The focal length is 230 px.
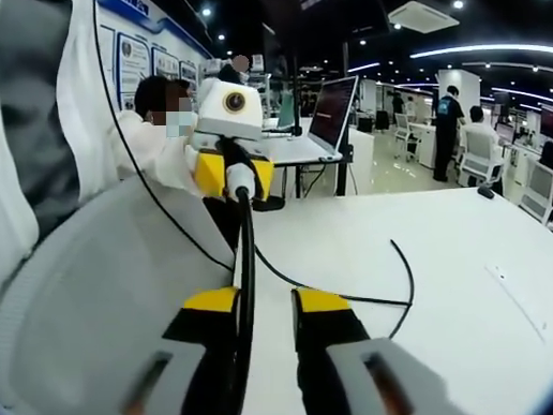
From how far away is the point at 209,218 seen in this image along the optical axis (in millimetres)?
429

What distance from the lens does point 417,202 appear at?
0.677 m

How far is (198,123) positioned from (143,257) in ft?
0.606

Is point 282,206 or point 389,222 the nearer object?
point 389,222

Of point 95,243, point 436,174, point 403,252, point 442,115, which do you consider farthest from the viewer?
point 436,174

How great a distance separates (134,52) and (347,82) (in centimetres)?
223.8

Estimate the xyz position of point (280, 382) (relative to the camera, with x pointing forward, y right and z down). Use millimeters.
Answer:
(229, 7, 228)

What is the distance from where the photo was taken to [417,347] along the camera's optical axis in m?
0.242

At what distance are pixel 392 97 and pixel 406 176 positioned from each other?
2.612m

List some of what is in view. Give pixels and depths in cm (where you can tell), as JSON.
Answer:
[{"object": "cable", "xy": [245, 251]}, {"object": "gland", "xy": [239, 184], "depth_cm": 15.8}]

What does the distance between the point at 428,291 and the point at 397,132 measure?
440.6 cm

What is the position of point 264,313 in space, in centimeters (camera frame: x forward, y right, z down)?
(33.9, -1.9, 17.3)

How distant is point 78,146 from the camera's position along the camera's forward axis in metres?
0.165

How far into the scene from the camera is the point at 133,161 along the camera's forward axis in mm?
273

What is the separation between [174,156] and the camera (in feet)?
0.943

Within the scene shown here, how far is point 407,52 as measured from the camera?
359.7cm

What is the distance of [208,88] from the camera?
8.81 inches

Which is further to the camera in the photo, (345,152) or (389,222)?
(345,152)
